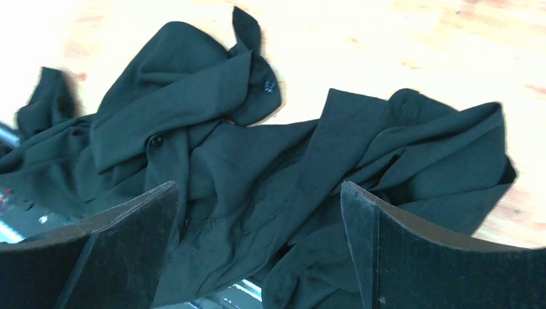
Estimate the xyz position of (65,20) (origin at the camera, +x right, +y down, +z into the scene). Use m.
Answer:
(-0.313, -0.202, 0.417)

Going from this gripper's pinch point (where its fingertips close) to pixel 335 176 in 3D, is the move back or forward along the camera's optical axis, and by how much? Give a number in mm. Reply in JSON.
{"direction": "forward", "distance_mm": 79}

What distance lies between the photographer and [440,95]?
0.846 feet

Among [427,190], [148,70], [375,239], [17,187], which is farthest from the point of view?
[17,187]

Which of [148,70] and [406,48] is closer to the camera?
[406,48]

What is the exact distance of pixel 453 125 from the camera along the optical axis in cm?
18.9

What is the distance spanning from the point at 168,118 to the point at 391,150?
20.7cm

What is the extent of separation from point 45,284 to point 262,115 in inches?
9.76

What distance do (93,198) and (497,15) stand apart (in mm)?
451

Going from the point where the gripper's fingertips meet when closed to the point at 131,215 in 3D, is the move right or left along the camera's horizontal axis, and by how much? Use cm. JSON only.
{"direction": "left", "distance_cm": 4.4}

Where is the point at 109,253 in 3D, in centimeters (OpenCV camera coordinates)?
(-5.0, 3.1, 8.5)

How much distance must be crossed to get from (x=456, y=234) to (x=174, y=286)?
11.45 inches

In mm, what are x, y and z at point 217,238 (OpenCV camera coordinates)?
(-53, 85, 274)

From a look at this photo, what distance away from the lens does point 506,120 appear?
0.790 feet

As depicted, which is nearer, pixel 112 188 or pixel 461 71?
pixel 461 71

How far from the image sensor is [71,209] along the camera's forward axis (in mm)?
346

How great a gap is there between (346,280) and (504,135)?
0.147 metres

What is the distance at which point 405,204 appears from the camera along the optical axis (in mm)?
200

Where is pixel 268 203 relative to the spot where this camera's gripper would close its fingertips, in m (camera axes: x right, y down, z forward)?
(0.004, 0.029, 0.113)

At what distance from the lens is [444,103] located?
0.252 meters

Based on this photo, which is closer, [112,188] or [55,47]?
[112,188]

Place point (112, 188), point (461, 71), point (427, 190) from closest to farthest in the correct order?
point (427, 190) < point (461, 71) < point (112, 188)

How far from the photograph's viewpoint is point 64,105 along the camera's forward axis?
1.227ft

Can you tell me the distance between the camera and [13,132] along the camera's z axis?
16.48 inches

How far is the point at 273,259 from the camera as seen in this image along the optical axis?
252 mm

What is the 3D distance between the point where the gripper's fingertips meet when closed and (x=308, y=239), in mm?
99

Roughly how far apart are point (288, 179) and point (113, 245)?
0.178 meters
